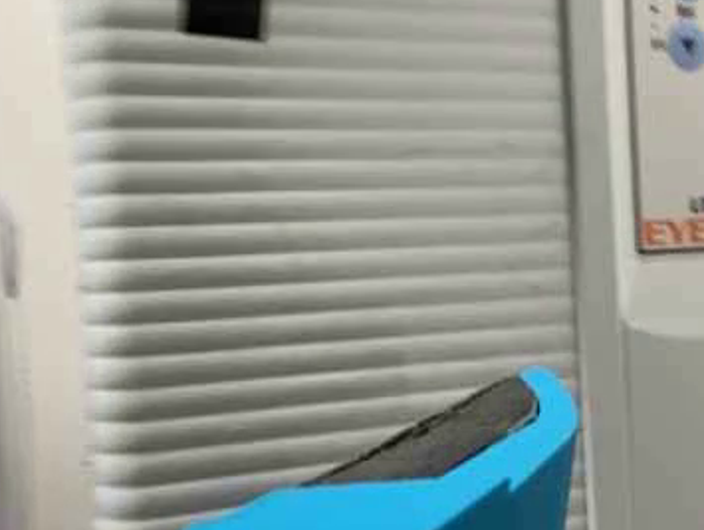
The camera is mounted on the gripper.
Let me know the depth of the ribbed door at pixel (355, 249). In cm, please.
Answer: 21.1 centimetres
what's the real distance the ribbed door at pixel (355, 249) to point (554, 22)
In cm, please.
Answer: 7.6 centimetres
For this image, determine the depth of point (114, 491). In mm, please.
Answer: 204 millimetres
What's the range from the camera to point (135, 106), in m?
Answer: 0.200 metres
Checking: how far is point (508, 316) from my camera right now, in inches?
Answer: 8.6 inches
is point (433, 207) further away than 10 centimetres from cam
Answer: yes
